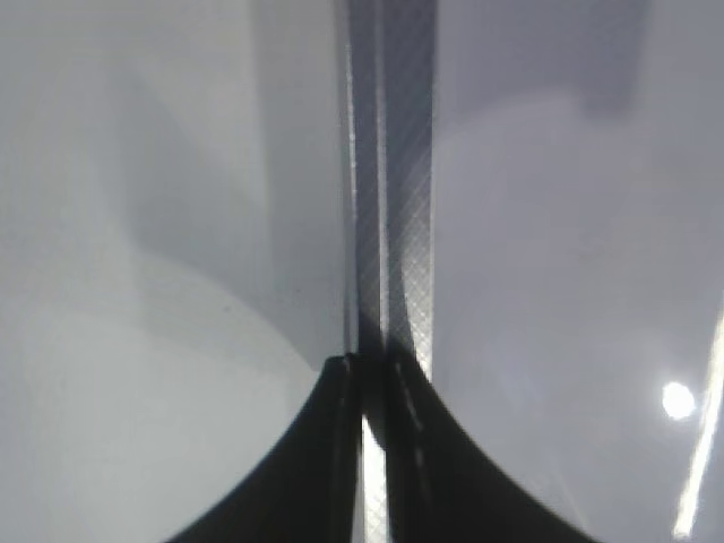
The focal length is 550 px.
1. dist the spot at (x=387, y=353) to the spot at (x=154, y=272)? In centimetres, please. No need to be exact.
6 centimeters
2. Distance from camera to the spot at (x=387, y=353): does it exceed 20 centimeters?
no
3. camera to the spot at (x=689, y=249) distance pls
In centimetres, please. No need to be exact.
15 centimeters
